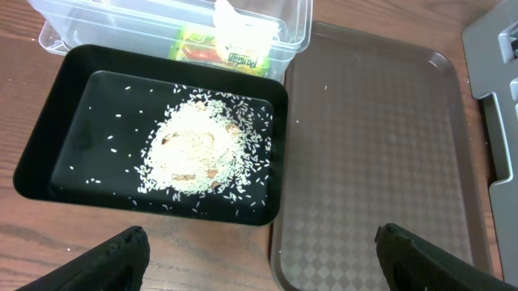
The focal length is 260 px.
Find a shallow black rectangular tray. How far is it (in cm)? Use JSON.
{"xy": [89, 96], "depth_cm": 33.2}
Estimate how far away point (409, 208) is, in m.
0.364
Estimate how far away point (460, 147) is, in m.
0.411
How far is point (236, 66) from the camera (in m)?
0.339
